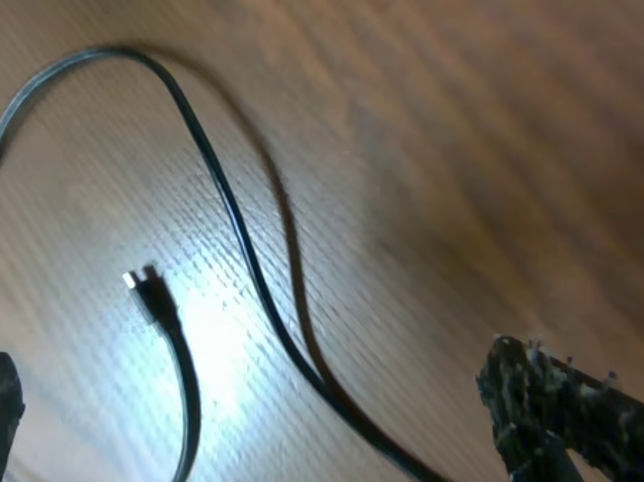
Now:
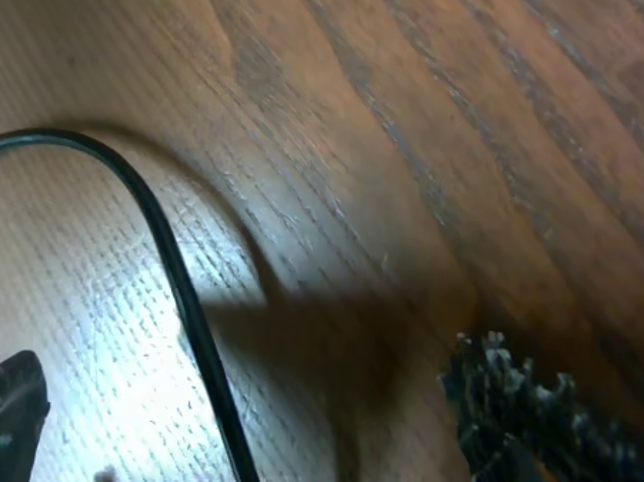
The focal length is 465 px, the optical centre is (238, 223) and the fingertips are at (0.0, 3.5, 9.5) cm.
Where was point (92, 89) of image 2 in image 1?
[121, 23]
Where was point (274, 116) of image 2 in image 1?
[233, 22]
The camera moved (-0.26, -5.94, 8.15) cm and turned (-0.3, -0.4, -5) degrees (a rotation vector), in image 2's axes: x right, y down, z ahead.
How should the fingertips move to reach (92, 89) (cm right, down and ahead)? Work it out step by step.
Same point in image 1: (121, 23)
Lens distortion: small
With the camera's turn undone = (121, 23) rotated by (0.3, 0.4, 5) degrees = (142, 11)
Parallax in y = 11 - 89 = -78 px
Pixels from centre = 11 - 223 = -212 px
Depth = (focal length * move down - pixels from centre * move ahead) / parallax = (465 * (-5.94) - (-212) * 8.15) / (-78) = (-2762.1 - (-1727.8)) / (-78) = -1034.3 / (-78) = 13.3 cm
Right of the camera = (x - centre x) * depth / focal length = (92 - 238) * 13.3 / 465 = -4.2 cm
Down from the camera = (y - centre y) * depth / focal length = (89 - 223) * 13.3 / 465 = -3.8 cm
From the fingertips = (right, down, depth) - fingertips = (-4.2, -3.8, 13.3) - (0.0, 3.5, 9.5) = (-4.2, -7.3, 3.8) cm
Between the fingers? no
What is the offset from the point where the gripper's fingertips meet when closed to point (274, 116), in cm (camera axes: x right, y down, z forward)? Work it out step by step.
Same point in image 1: (233, 22)
Lens distortion: small
With the camera's turn undone = (233, 22) rotated by (0.3, 0.4, 5) degrees = (254, 20)
Parallax in y = 20 - 116 = -96 px
Pixels from centre = 20 - 223 = -203 px
Depth = (focal length * move down - pixels from centre * move ahead) / parallax = (465 * (-5.94) - (-203) * 8.15) / (-96) = (-2762.1 - (-1654.45)) / (-96) = -1107.65 / (-96) = 11.5 cm
Right of the camera = (x - centre x) * depth / focal length = (274 - 238) * 11.5 / 465 = 0.9 cm
Down from the camera = (y - centre y) * depth / focal length = (116 - 223) * 11.5 / 465 = -2.6 cm
From the fingertips = (right, down, depth) - fingertips = (0.9, -2.6, 11.5) - (0.0, 3.5, 9.5) = (0.9, -6.1, 2.0) cm
Between the fingers? no
